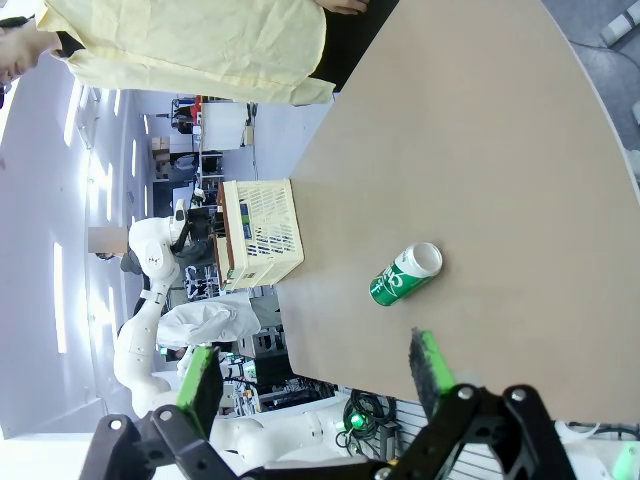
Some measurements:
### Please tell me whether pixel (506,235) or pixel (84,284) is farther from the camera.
Pixel (84,284).

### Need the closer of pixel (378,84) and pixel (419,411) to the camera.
Pixel (378,84).

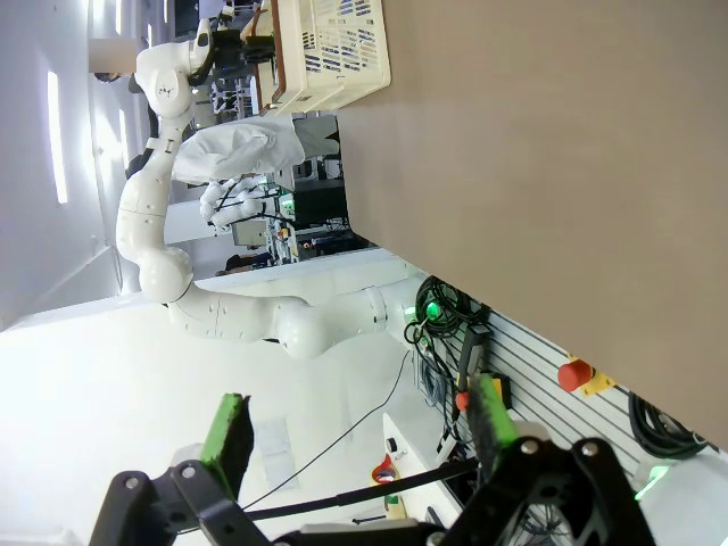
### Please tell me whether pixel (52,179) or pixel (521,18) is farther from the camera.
Pixel (52,179).

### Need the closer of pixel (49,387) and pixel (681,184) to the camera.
Pixel (681,184).

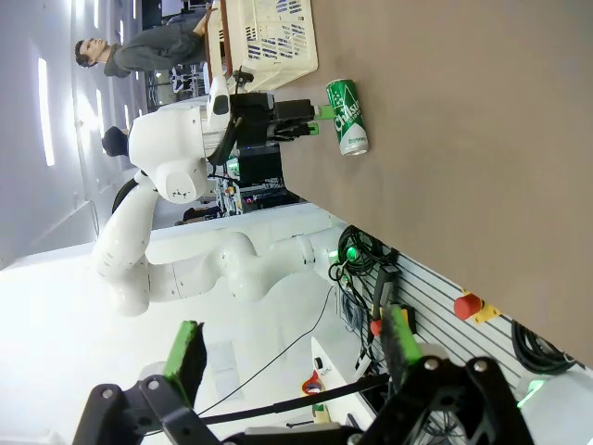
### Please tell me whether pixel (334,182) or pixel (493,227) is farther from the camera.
Pixel (334,182).

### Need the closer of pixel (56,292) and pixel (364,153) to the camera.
Pixel (364,153).

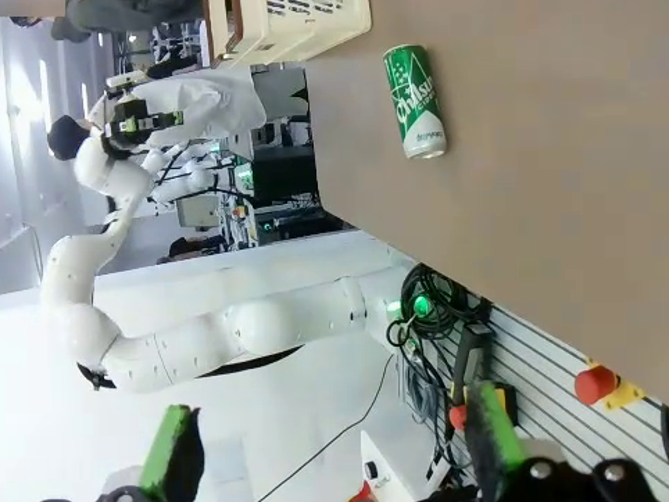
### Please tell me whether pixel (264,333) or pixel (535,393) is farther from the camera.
Pixel (264,333).

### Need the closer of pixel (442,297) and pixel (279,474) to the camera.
Pixel (442,297).

